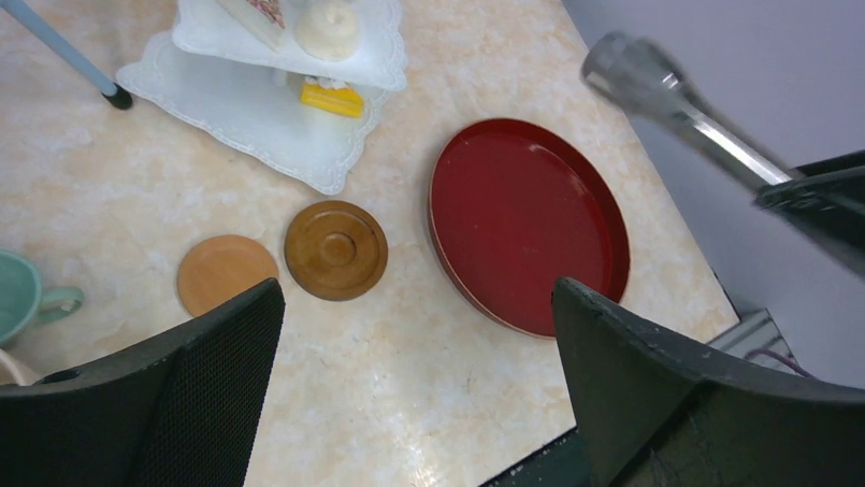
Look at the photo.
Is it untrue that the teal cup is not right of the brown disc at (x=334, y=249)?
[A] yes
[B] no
[B]
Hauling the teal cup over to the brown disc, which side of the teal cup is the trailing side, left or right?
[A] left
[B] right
[A]
